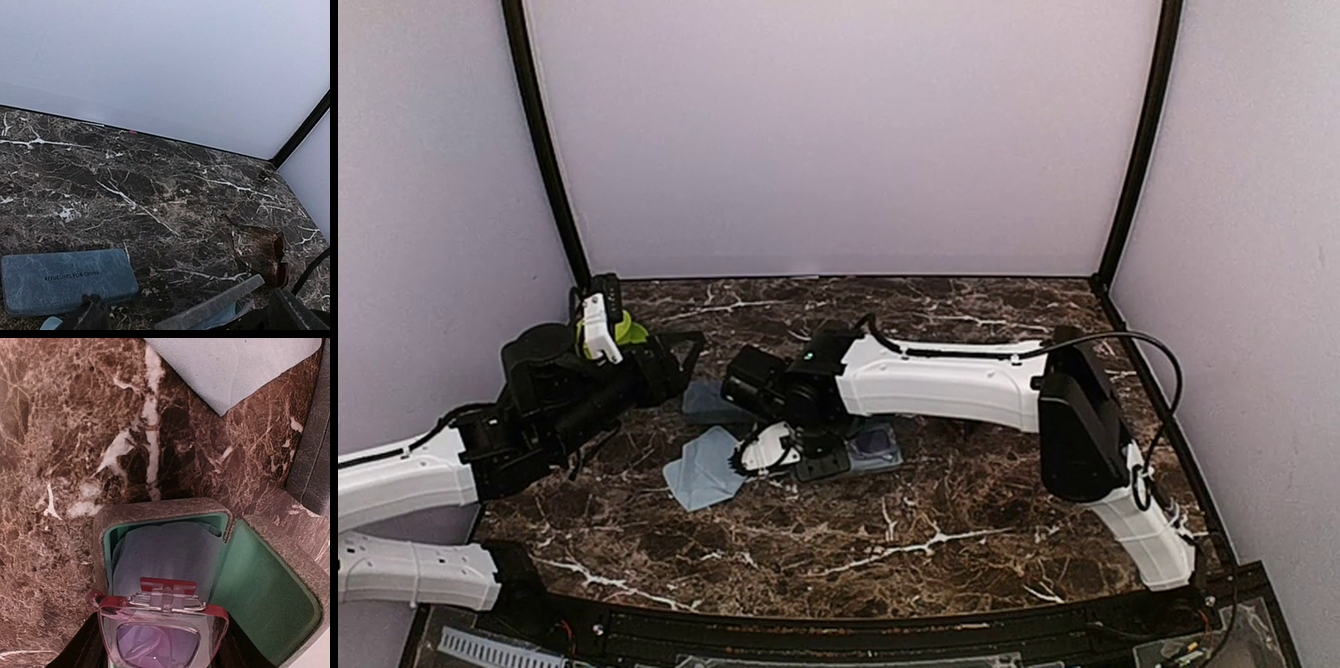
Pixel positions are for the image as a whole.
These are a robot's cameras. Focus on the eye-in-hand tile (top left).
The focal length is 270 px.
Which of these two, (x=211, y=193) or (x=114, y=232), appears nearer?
(x=114, y=232)

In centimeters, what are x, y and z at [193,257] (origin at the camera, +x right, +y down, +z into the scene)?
(4.5, 15.4, 43.2)

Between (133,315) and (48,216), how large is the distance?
179mm

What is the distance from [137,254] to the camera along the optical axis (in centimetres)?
39.0

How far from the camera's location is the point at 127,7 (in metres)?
0.447

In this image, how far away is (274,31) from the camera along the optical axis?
576 mm

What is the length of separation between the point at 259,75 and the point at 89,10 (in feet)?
1.494

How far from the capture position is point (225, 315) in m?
0.341

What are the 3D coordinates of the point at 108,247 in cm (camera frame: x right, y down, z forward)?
(-8.2, 11.8, 37.4)

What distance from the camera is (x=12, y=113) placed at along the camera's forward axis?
0.474 m

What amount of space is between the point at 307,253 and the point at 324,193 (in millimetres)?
295

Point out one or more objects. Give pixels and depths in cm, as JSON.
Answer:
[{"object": "dark brown sunglasses", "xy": [281, 274], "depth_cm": 45.8}, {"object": "closed blue-grey case", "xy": [67, 279], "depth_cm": 27.6}]

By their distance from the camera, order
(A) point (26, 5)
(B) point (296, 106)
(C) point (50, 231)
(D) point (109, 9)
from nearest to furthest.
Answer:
(C) point (50, 231), (A) point (26, 5), (D) point (109, 9), (B) point (296, 106)

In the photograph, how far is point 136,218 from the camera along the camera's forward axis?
1.447 feet

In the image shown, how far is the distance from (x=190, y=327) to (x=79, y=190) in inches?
10.56

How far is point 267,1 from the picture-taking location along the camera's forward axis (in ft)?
1.673

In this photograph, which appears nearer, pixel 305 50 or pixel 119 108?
pixel 119 108

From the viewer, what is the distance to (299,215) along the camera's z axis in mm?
720
